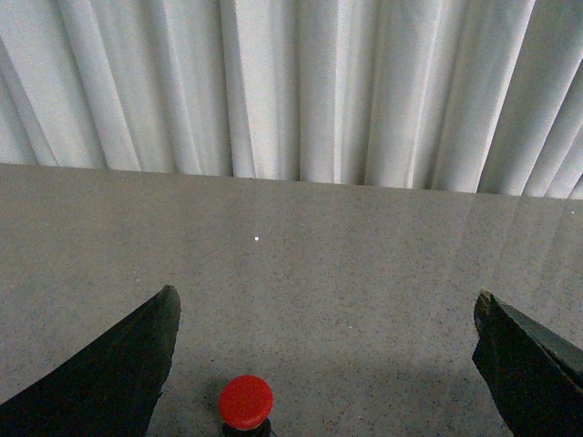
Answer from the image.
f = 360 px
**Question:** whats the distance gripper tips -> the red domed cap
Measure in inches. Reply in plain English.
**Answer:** The red domed cap is located 7.3 inches from the end effector's fingertips.

